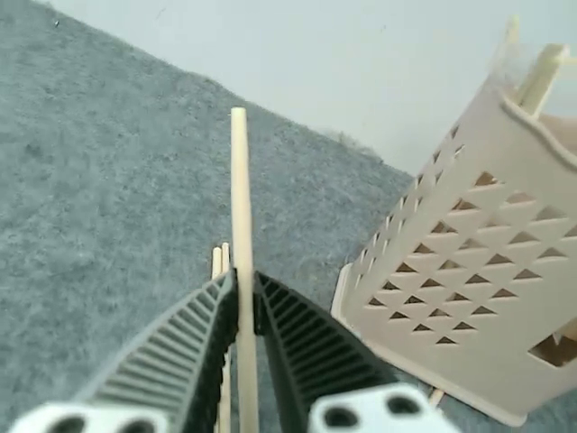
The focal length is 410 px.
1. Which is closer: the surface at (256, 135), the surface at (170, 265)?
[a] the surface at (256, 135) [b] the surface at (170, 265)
b
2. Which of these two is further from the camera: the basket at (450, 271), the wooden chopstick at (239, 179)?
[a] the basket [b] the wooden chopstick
a
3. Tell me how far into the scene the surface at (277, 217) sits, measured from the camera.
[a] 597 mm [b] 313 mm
b
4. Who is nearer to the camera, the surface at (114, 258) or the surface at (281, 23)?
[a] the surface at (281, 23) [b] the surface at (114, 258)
b
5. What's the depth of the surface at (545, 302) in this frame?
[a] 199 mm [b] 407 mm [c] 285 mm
a
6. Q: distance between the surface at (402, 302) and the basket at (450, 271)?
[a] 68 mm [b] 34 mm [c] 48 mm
b
